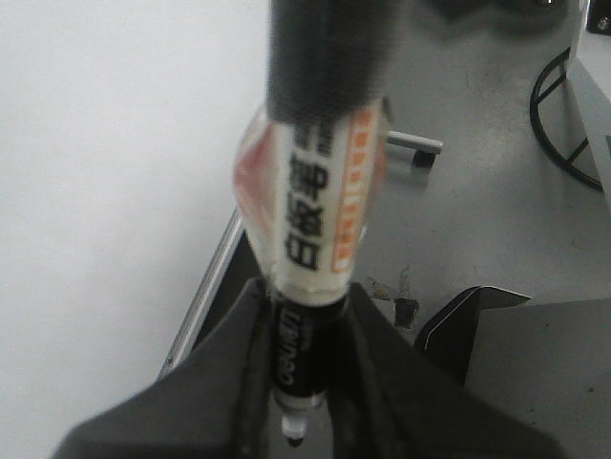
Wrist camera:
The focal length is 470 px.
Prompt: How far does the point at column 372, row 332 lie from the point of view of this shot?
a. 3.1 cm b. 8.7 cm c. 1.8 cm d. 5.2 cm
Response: b

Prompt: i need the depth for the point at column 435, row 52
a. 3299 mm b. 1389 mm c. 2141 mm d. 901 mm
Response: b

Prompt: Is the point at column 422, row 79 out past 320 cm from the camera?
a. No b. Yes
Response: a

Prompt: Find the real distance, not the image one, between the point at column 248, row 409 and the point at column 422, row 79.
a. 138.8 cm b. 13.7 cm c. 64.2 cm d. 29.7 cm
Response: a

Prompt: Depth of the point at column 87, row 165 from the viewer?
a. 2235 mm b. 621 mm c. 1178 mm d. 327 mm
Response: d

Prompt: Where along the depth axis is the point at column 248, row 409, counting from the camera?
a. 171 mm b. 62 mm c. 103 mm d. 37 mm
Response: b

